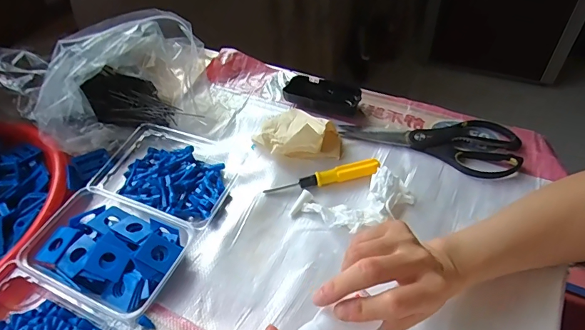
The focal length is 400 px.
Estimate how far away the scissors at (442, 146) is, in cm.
52.0
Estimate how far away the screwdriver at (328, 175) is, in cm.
48.3
